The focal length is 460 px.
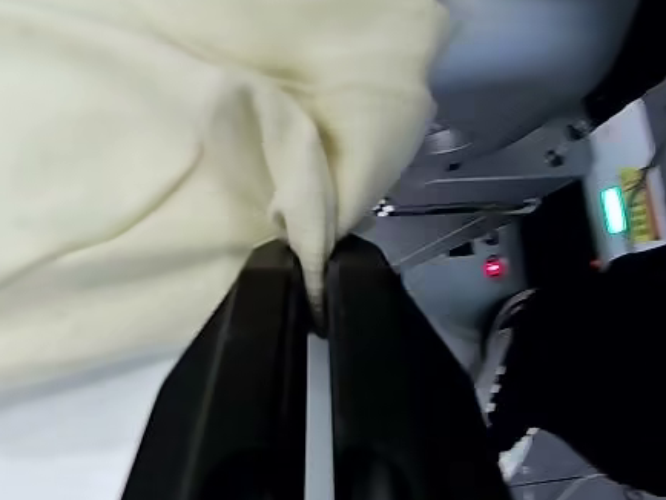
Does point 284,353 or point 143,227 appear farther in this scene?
point 143,227

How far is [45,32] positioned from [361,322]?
0.320 feet

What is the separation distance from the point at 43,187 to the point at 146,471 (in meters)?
0.069

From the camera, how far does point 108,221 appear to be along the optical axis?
99 millimetres

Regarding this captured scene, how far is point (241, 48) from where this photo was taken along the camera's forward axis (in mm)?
101

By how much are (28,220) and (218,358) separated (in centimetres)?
6.2

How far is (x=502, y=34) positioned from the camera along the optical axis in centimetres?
13.8

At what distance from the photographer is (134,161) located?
0.101m

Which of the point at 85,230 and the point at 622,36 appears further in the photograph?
the point at 622,36

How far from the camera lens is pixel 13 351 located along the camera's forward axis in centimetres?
9.8

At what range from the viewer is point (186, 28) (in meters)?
0.104

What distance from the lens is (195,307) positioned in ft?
0.333

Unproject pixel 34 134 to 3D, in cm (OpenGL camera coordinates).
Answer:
(-6.3, 2.5, -10.1)

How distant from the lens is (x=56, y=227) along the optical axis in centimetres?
9.8

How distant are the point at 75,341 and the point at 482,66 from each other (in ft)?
0.445

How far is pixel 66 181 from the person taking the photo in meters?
0.100

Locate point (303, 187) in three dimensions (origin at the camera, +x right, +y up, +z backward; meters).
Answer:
(-0.005, 0.011, -0.083)

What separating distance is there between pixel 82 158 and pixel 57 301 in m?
0.030

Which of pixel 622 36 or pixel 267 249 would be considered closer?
pixel 267 249

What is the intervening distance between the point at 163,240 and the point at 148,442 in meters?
0.049

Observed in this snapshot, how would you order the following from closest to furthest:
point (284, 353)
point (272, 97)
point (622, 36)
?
point (284, 353) < point (272, 97) < point (622, 36)

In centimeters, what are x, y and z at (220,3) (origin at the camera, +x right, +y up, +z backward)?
(-2.5, 5.5, -10.3)

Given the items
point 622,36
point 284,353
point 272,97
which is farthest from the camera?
point 622,36
